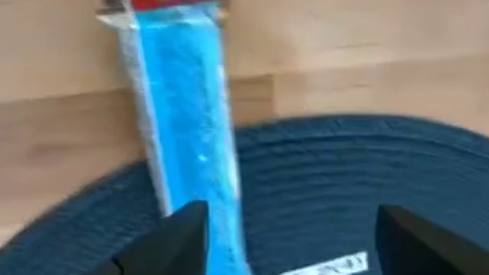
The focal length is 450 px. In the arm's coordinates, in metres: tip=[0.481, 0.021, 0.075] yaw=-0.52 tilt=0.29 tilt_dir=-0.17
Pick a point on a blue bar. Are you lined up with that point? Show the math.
Blue bar: pixel (185, 131)
Spot straight below the gripper: (241, 158)
Error right in the picture ≈ -0.022 m
Error up in the picture ≈ 0.016 m
Picture right, in the arm's axes = (cos(yaw), sin(yaw)) = (cos(-0.52), sin(-0.52)) = (0.868, -0.497)
Picture up, in the arm's axes = (-sin(yaw), cos(yaw)) = (0.497, 0.868)
Move = error right · picture right + error up · picture up = -0.022 · (0.868, -0.497) + 0.016 · (0.497, 0.868) = (-0.011, 0.025) m
Target = tip + move = (0.481, 0.021) + (-0.011, 0.025) = (0.470, 0.046) m
Length of the move = √((-0.011)² + 0.025²) = 0.027 m
Lined up (within 0.02 m)? 0.027 ≥ 0.02, so no
